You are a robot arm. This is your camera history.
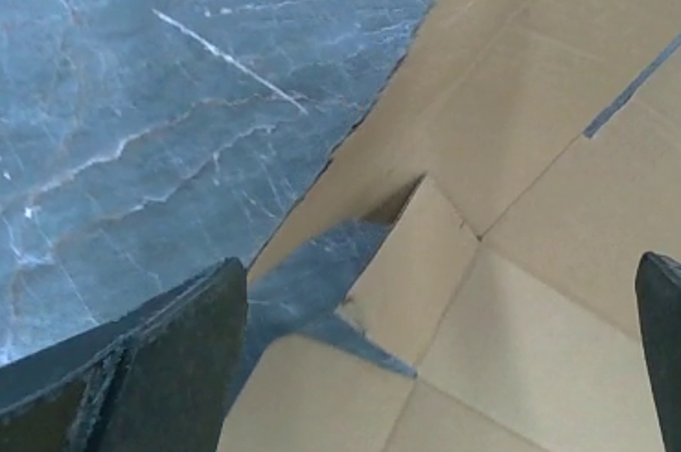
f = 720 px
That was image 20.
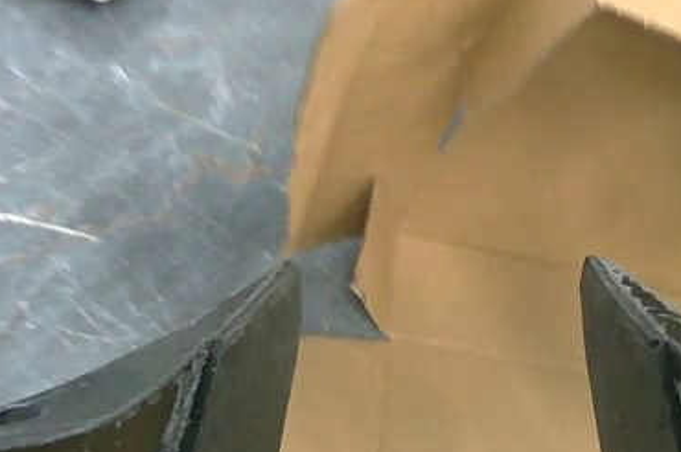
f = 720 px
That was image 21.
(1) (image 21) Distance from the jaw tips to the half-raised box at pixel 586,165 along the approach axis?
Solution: 0.151 meters
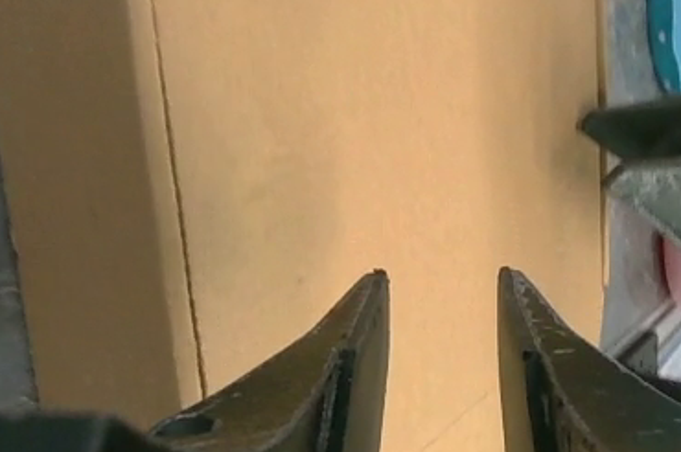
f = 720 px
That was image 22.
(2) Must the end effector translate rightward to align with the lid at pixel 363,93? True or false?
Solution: false
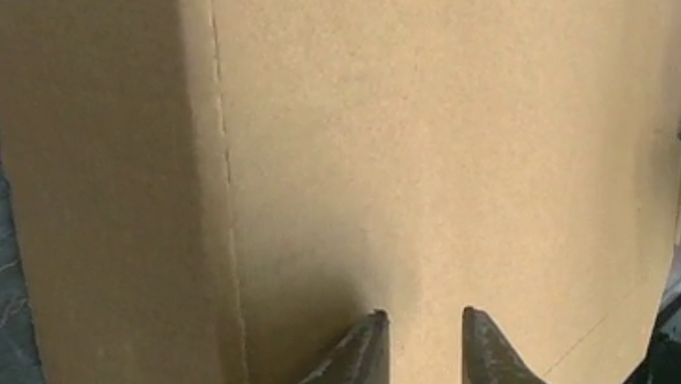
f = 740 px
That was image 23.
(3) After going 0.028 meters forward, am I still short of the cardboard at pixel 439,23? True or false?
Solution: true
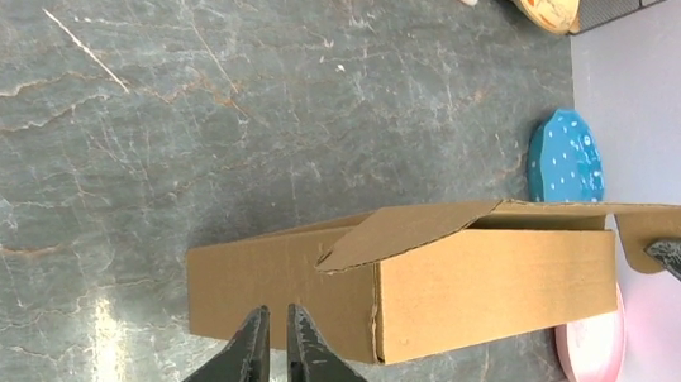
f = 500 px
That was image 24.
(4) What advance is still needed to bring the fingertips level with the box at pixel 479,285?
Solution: 0.070 meters
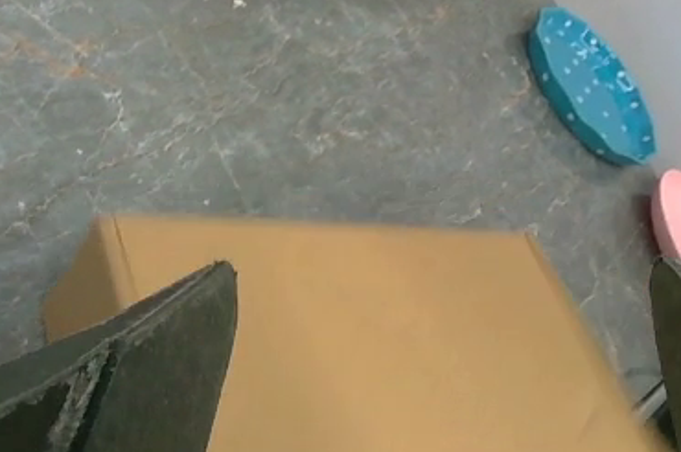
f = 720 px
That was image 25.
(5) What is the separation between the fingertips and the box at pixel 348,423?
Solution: 0.137 meters
